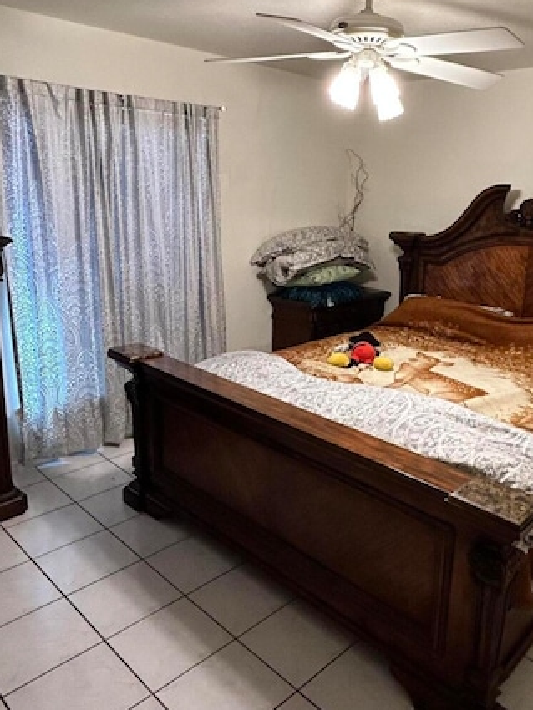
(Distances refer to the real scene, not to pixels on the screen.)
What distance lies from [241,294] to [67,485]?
5.22 feet

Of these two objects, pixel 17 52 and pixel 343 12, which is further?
pixel 17 52

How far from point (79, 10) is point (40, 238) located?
3.54 ft

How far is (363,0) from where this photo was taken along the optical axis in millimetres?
2030

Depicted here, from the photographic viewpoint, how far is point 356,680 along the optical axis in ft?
5.96

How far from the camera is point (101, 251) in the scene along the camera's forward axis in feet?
10.6

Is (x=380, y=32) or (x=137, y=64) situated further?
(x=137, y=64)

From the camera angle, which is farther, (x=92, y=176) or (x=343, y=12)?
(x=92, y=176)

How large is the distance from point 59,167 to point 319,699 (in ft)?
8.54

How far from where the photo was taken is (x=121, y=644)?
2.06 metres

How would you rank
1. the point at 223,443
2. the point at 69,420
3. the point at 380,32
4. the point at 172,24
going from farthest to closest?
the point at 69,420 > the point at 172,24 > the point at 223,443 > the point at 380,32

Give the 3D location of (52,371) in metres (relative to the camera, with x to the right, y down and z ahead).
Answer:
(-1.07, 0.07, 3.21)

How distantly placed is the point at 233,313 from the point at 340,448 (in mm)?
2353

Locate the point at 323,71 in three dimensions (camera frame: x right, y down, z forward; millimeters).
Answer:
(387, -1858, 3560)

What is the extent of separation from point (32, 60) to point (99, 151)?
48 cm

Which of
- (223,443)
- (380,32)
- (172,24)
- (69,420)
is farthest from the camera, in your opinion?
(69,420)

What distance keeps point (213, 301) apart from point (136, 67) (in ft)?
4.57

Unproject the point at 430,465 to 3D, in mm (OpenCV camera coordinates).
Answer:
(477, 311, 1584)

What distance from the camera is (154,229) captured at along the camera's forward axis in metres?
3.40

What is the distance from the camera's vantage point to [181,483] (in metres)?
2.55

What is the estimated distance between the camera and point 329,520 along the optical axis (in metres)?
1.89

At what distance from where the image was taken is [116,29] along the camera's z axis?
117 inches

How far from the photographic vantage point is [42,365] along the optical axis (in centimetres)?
317
